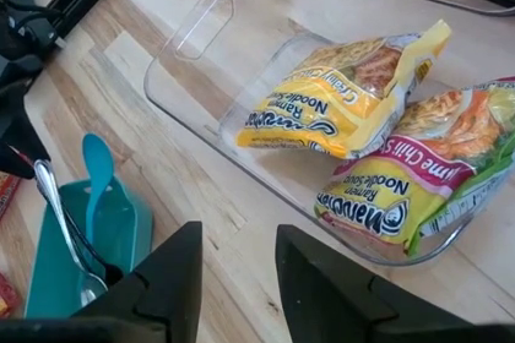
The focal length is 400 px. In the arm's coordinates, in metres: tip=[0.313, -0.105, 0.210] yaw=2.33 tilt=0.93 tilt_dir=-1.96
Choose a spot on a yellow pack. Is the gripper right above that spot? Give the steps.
Yellow pack: pixel (330, 110)
Going straight down, the gripper lands at: (365, 320)
Offset right in the picture ≈ 0.011 m, after correcting for the viewing angle (in raw pixels, the point is left of the landing spot)
Offset up in the picture ≈ 0.125 m
Picture right, in the arm's axes = (cos(yaw), sin(yaw)) = (cos(2.33), sin(2.33)) = (-0.688, 0.725)
Picture up, in the arm's axes = (-sin(yaw), cos(yaw)) = (-0.725, -0.688)
Move = offset right × picture right + offset up × picture up = 0.011 × (-0.688, 0.725) + 0.125 × (-0.725, -0.688) = (-0.098, -0.078) m
Goal = tip + move = (0.313, -0.105) + (-0.098, -0.078) = (0.215, -0.183) m
Distance to move = √((-0.098)² + (-0.078)²) = 0.125 m
Lined up (within 0.02 m)? 0.125 ≥ 0.02, so no
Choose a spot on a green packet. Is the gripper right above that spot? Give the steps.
Green packet: pixel (469, 199)
Going straight down, the gripper lands at: (365, 320)
Offset right in the picture ≈ 0.070 m
Offset up in the picture ≈ 0.042 m
Picture right, in the arm's axes = (cos(yaw), sin(yaw)) = (cos(2.33), sin(2.33)) = (-0.688, 0.725)
Picture up, in the arm's axes = (-sin(yaw), cos(yaw)) = (-0.725, -0.688)
Move = offset right × picture right + offset up × picture up = 0.070 × (-0.688, 0.725) + 0.042 × (-0.725, -0.688) = (-0.079, 0.022) m
Goal = tip + move = (0.313, -0.105) + (-0.079, 0.022) = (0.234, -0.083) m
Distance to move = √((-0.079)² + 0.022²) = 0.082 m
Lined up (within 0.02 m)? 0.082 ≥ 0.02, so no
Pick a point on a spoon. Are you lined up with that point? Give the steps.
Spoon: pixel (47, 178)
Going straight down, the gripper lands at: (365, 320)
Offset right in the picture ≈ -0.263 m
Offset up in the picture ≈ 0.135 m
Picture right, in the arm's axes = (cos(yaw), sin(yaw)) = (cos(2.33), sin(2.33)) = (-0.688, 0.725)
Picture up, in the arm's axes = (-sin(yaw), cos(yaw)) = (-0.725, -0.688)
Move = offset right × picture right + offset up × picture up = -0.263 × (-0.688, 0.725) + 0.135 × (-0.725, -0.688) = (0.083, -0.284) m
Goal = tip + move = (0.313, -0.105) + (0.083, -0.284) = (0.396, -0.389) m
Distance to move = √(0.083² + (-0.284)²) = 0.296 m
Lined up (within 0.02 m)? 0.296 ≥ 0.02, so no
